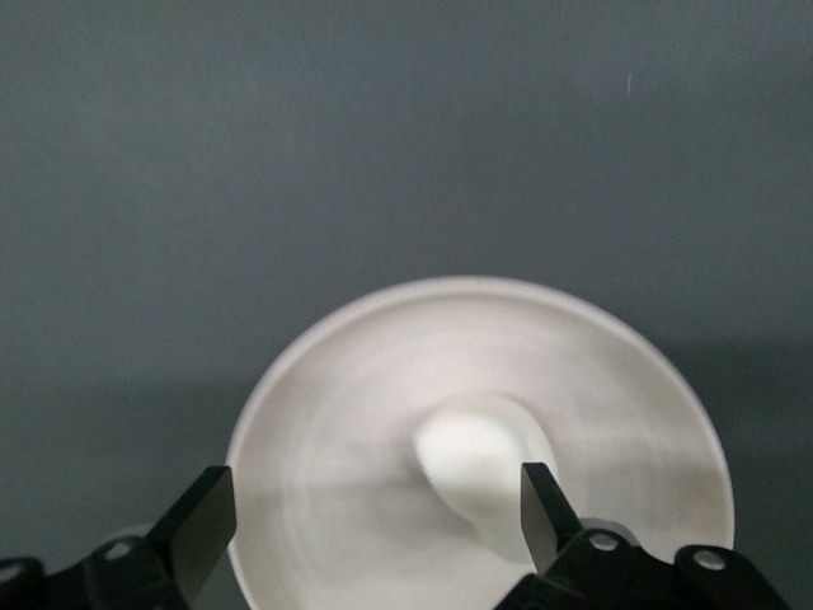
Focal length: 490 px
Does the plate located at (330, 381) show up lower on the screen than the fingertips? no
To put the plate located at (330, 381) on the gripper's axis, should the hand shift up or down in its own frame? up
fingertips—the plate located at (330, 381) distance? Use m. 0.061
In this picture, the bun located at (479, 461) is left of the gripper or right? right
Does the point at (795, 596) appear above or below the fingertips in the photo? below
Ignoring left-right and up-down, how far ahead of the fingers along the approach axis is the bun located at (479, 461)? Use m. 0.048
